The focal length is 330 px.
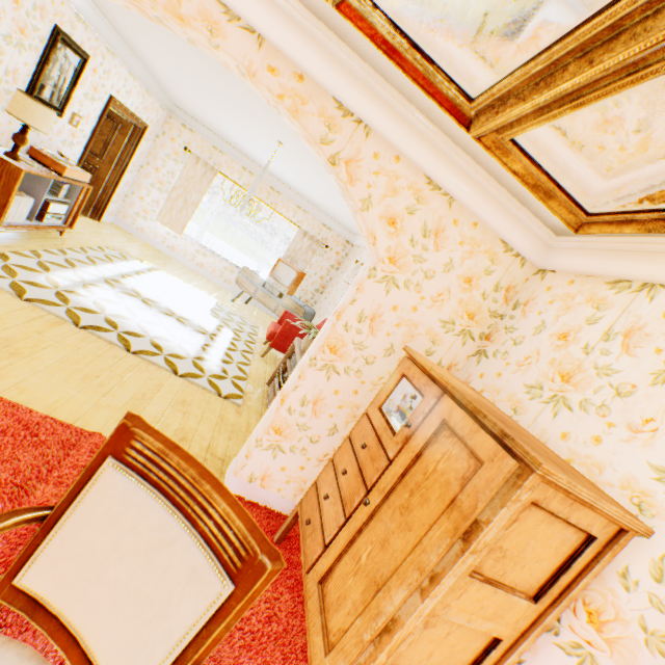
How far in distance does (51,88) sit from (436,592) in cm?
697

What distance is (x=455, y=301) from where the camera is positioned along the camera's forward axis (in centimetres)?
267

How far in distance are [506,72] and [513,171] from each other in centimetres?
67

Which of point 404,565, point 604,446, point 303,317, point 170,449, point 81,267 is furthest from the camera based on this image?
point 303,317

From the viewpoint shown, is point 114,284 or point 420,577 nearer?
point 420,577

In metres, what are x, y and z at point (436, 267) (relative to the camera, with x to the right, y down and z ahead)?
(0.81, -0.50, 2.56)

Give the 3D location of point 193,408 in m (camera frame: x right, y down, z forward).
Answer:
(-1.49, 0.82, 3.58)

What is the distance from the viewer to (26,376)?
2.66 metres

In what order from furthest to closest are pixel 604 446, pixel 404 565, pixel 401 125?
pixel 401 125
pixel 604 446
pixel 404 565

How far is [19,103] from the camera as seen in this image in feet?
12.8

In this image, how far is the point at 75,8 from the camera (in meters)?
4.24

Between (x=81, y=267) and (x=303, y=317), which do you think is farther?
(x=303, y=317)

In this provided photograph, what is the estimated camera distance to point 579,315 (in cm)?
214

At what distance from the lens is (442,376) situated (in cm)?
186

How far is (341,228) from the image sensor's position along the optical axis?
29.8ft

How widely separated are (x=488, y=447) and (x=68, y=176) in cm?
642

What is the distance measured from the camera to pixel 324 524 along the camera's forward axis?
2.10 m

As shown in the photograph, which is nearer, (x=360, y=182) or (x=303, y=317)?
(x=360, y=182)

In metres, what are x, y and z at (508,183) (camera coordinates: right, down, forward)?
(1.21, -1.03, 2.29)

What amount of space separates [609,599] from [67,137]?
7986 mm

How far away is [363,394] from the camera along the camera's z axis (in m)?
2.77

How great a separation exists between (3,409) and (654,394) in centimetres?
387

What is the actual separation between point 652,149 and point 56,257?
6.28 m
